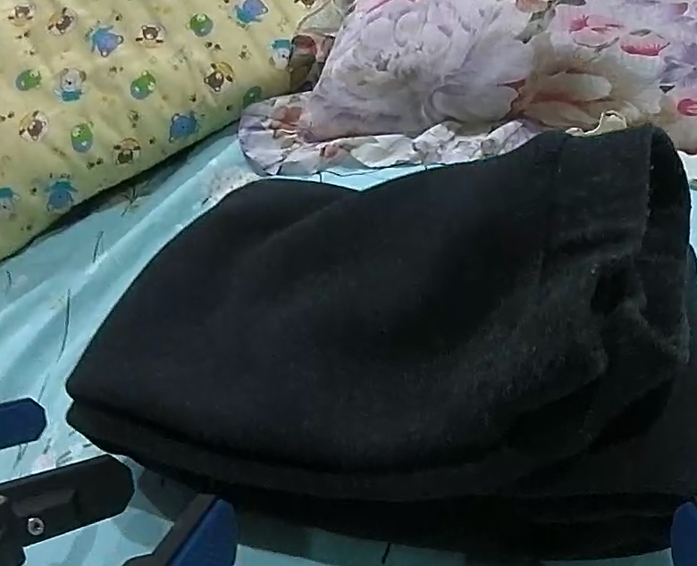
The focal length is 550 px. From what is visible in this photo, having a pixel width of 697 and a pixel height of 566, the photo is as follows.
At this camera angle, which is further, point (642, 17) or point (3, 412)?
point (642, 17)

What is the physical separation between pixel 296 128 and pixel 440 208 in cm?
37.4

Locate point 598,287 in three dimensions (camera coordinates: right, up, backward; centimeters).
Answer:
(5.7, 0.0, -11.8)

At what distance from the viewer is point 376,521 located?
16.6cm

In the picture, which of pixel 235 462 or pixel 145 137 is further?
pixel 145 137

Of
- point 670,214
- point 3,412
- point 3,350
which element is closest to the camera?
point 670,214

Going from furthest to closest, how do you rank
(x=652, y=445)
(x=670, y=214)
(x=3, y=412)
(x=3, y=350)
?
(x=3, y=350)
(x=3, y=412)
(x=670, y=214)
(x=652, y=445)

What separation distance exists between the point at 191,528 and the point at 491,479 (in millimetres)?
73

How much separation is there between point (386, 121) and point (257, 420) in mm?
338

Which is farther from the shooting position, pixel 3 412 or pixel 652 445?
pixel 3 412

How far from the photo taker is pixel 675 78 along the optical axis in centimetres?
30.4

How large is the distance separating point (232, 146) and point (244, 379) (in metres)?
0.37

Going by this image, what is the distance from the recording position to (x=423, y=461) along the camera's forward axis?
13.6 cm

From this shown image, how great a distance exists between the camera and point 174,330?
20.9 centimetres

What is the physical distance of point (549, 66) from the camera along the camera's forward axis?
350 millimetres

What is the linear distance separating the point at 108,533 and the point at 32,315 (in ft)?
0.87

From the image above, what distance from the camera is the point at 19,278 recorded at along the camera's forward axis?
0.44m

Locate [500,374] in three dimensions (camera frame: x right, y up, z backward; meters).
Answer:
(0.036, -0.021, -0.124)

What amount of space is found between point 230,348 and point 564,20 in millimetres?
326

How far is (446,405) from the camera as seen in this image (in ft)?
0.45

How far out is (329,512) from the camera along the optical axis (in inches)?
6.82

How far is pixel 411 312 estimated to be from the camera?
16.4 centimetres

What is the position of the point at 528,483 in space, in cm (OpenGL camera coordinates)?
(4.5, -5.1, -12.8)
